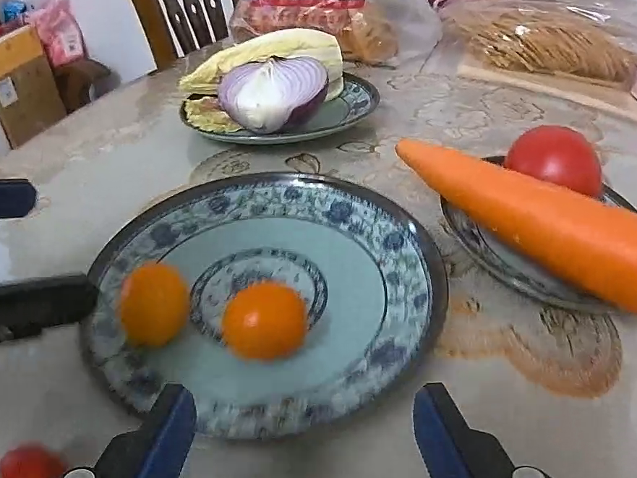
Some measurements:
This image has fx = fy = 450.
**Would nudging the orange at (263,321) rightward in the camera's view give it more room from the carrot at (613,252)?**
no

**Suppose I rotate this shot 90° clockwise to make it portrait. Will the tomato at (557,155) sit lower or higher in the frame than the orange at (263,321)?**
lower

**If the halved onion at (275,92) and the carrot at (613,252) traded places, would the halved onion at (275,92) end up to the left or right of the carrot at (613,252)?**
right

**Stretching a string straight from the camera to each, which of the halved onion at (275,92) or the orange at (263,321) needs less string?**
the orange

